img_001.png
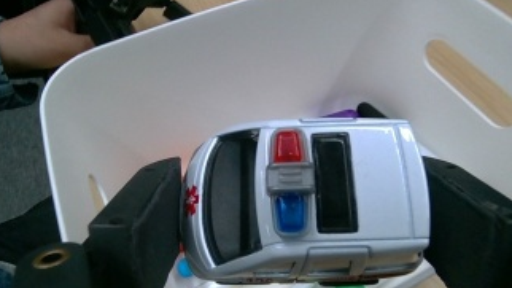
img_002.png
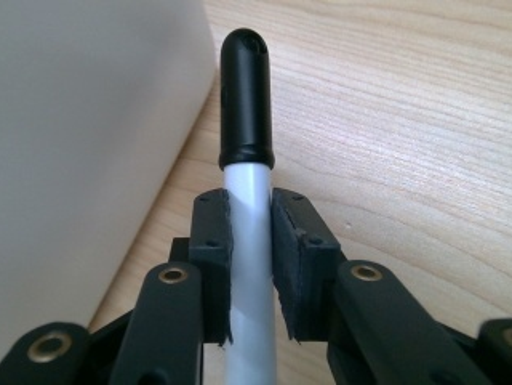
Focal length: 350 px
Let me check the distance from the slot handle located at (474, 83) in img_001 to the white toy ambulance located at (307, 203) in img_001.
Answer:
Approx. 0.382 metres
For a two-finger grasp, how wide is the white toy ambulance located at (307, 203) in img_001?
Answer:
Approx. 0.039 metres
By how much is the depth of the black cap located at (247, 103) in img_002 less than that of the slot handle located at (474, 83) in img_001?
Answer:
0.281 metres
